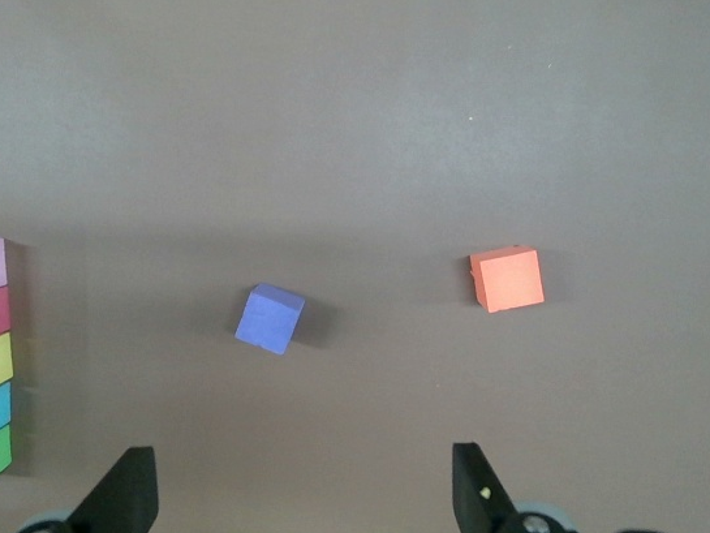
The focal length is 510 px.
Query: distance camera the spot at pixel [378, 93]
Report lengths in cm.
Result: Roughly 58.5 centimetres from the viewpoint.
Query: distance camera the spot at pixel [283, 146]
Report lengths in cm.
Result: Roughly 60.0 centimetres from the viewpoint.
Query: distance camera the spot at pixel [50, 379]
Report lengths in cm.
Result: Roughly 66.7 centimetres from the viewpoint.
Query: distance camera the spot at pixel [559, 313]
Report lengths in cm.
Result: Roughly 61.9 centimetres from the viewpoint.
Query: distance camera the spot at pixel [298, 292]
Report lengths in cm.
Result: Roughly 63.0 centimetres from the viewpoint.
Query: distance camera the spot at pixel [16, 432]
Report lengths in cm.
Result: Roughly 68.4 centimetres from the viewpoint.
